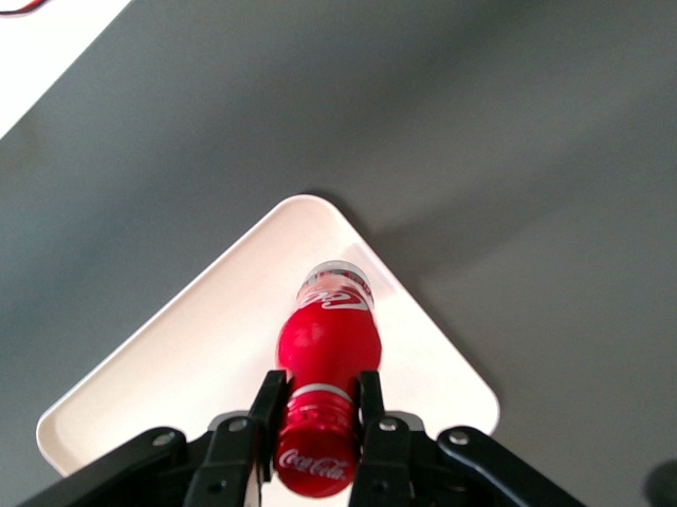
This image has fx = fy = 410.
**Depth reading at the spot at x=207, y=142 (cm)? No need to be exact.**
The camera sees the spot at x=207, y=142 at a depth of 32 cm.

**Can you see the tray? Reply YES or NO.**
YES

**Find a bottle and give the pixel.**
x=329, y=338

**What's the camera's distance to the spot at x=234, y=292 (cm)? No need to be exact.**
The estimated depth of the spot at x=234, y=292 from the camera is 34 cm.

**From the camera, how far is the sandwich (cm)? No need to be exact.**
This image doesn't seem to have a sandwich in it.

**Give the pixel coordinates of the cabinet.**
I can't answer that: there isn't a cabinet in the photo.

